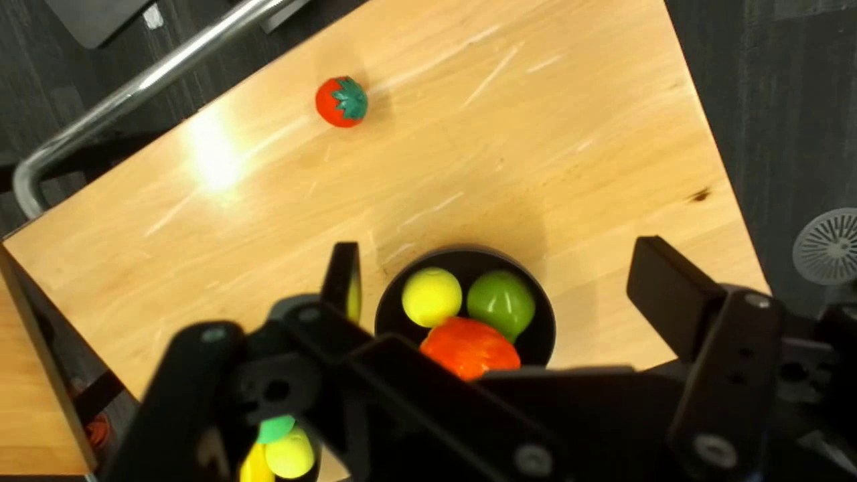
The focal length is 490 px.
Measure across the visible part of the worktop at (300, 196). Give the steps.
Real size ≈ 69.9 cm
Endpoints: (50, 211), (725, 171)
Size in pixels = √((725 - 50)² + (211 - 171)²) = 676 px
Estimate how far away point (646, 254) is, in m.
0.154
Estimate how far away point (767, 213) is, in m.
1.314
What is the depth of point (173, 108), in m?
1.300
